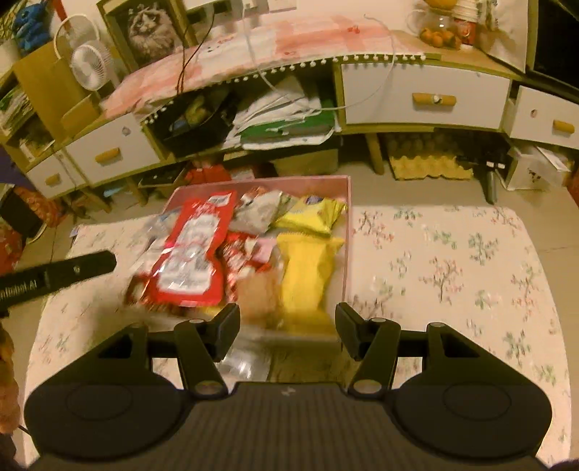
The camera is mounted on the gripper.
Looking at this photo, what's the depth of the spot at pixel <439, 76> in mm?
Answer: Around 464 mm.
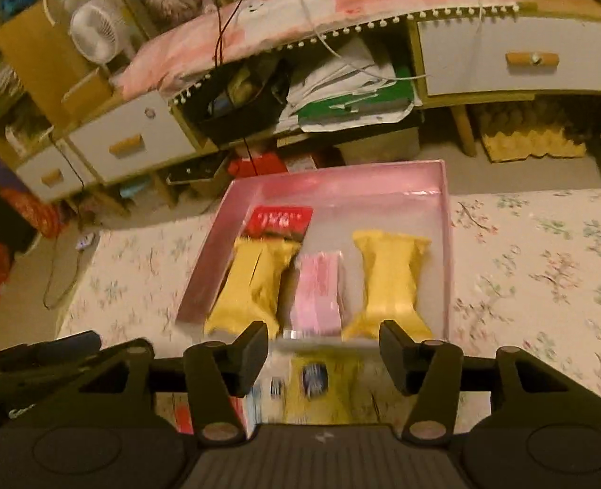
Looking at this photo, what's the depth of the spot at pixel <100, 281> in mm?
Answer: Around 462 mm.
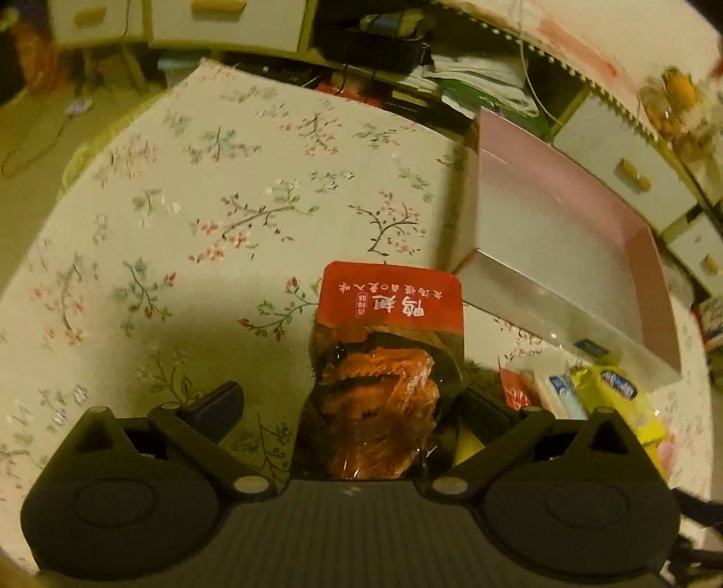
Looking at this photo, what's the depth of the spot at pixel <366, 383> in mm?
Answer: Around 142 mm.
